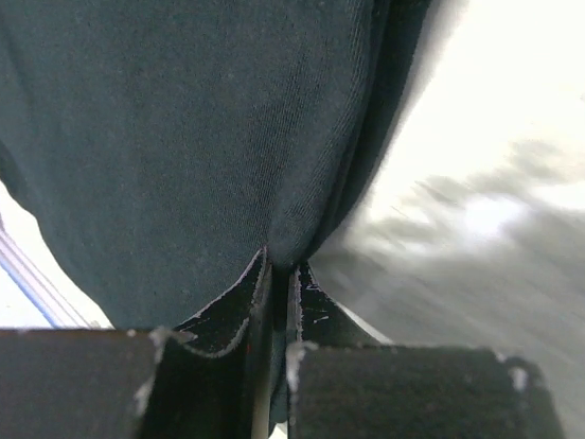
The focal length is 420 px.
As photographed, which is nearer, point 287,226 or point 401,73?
point 401,73

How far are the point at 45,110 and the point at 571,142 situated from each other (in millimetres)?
258

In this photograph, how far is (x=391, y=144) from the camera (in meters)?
0.11

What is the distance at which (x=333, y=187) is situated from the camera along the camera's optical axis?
0.12 metres

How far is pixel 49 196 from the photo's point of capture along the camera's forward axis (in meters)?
0.28

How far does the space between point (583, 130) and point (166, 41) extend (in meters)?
0.13

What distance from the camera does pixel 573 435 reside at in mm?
110

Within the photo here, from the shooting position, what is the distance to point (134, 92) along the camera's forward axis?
0.560 feet

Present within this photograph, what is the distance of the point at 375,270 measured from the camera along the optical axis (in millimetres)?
133

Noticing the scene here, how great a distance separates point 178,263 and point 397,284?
0.355 ft

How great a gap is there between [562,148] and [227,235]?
11.5 centimetres

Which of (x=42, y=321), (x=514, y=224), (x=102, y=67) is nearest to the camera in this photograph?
(x=514, y=224)

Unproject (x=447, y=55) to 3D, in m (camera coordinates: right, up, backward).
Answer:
(0.036, 0.038, -0.095)

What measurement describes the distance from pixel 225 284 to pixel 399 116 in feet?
0.34

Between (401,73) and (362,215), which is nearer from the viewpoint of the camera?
(401,73)

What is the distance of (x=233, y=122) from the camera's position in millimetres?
140

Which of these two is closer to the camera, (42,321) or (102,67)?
(102,67)

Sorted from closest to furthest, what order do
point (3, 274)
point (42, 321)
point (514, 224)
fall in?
1. point (514, 224)
2. point (42, 321)
3. point (3, 274)

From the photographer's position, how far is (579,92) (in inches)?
3.20

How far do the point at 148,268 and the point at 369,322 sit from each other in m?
0.13

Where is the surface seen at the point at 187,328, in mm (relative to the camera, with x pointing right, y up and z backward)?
(-20, -21, -81)

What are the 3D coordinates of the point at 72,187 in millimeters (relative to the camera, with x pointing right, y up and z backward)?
(-131, 19, -249)

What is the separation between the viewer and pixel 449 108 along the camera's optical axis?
0.10 metres
